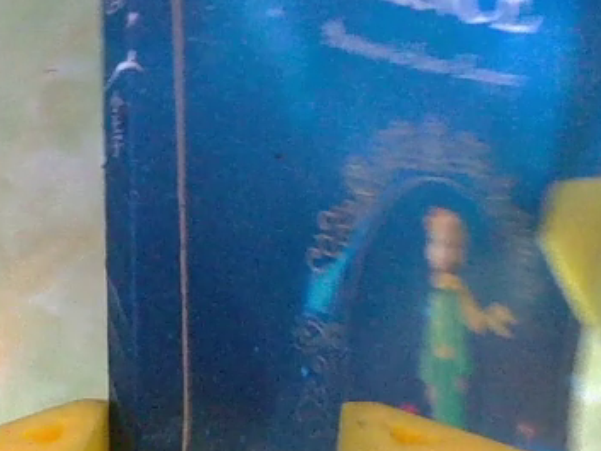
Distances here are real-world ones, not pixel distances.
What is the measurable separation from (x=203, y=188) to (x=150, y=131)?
1.2 cm

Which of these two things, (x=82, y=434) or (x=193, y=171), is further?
(x=193, y=171)

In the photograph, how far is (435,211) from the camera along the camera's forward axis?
0.140 m

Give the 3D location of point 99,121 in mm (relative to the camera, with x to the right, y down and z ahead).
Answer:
(-36, -18, 114)

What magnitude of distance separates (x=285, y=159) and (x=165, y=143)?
2.3 cm

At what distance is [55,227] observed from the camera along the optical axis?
0.114 m

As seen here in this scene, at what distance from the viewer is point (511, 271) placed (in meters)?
0.159

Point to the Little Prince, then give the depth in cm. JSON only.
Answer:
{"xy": [390, 116], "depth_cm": 12.9}

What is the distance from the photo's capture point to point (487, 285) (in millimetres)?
154

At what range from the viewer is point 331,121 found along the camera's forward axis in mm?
121

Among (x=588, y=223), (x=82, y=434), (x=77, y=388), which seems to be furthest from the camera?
(x=588, y=223)

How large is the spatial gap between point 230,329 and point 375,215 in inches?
1.51

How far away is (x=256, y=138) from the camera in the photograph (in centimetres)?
11.1

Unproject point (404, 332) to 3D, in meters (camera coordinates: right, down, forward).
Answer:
(0.020, 0.021, 0.138)

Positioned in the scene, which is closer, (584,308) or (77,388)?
(77,388)

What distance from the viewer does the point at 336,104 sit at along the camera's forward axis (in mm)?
121

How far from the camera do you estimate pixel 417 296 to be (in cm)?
14.0

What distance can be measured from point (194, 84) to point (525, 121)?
8.2 centimetres
